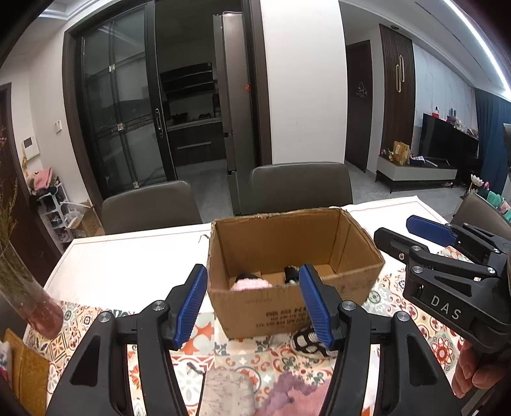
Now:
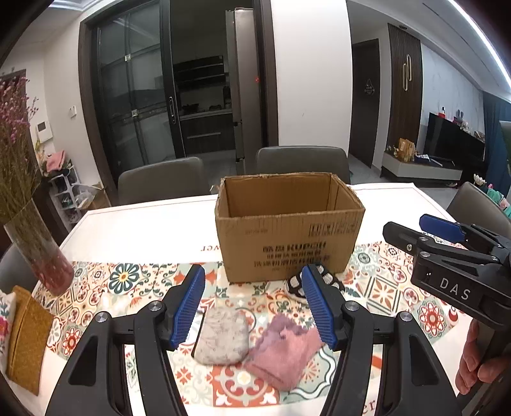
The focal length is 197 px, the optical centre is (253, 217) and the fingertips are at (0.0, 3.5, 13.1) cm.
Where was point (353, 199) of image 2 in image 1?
[369, 244]
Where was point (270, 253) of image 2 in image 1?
[275, 316]
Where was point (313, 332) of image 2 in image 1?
[322, 388]
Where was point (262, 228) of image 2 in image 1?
[265, 297]
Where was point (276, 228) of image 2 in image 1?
[282, 297]
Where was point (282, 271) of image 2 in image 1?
[288, 327]
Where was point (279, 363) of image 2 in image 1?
out of view
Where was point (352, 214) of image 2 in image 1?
[371, 271]
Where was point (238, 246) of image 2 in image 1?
[236, 313]
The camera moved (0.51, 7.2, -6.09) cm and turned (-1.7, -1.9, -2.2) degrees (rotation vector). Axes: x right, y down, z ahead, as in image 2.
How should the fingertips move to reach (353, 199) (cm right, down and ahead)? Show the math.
In image 1: (369, 244)
Lens distortion: too large to triangulate
Estimated depth ≈ 30.3 cm
Right of the camera ≈ 17.1 cm
Down from the camera ≈ -3.2 cm
From the fingertips = (right, down, depth) - fingertips = (17.1, -3.2, 30.3) - (0.0, 3.5, 13.1) = (17.1, -6.7, 17.2) cm
Between the fingers? no
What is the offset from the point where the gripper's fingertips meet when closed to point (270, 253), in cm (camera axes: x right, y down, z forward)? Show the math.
In image 1: (275, 316)
Lens distortion: too large to triangulate
Estimated depth ≈ 30.7 cm
Right of the camera ≈ 2.8 cm
Down from the camera ≈ 5.7 cm
From the fingertips = (right, down, depth) - fingertips = (2.8, 5.7, 30.7) - (0.0, 3.5, 13.1) = (2.8, 2.2, 17.6) cm
Between the fingers? no
